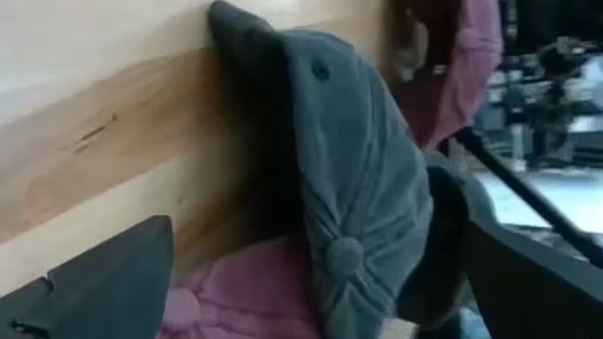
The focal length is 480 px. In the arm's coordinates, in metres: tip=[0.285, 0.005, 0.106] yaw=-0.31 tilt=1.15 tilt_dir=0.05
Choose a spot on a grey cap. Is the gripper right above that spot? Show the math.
Grey cap: at (357, 202)
Where the gripper would land: (32, 216)
Offset right in the image ≈ 0.082 m
Offset up in the image ≈ 0.000 m
Image right, in the arm's axes = (cos(yaw), sin(yaw)) = (cos(-0.31), sin(-0.31)) = (0.952, -0.305)
Image up, in the arm's axes = (-sin(yaw), cos(yaw)) = (0.305, 0.952)
Move = offset right * image right + offset up * image up = 0.082 * (0.952, -0.305) + 0.000 * (0.305, 0.952) = (0.078, -0.025) m
New position = tip + move = (0.285, 0.005) + (0.078, -0.025) = (0.363, -0.020) m
Length of the move = sqrt(0.078^2 + (-0.025)^2) = 0.082 m
Lined up (within 0.02 m)? 0.082 >= 0.02, so no
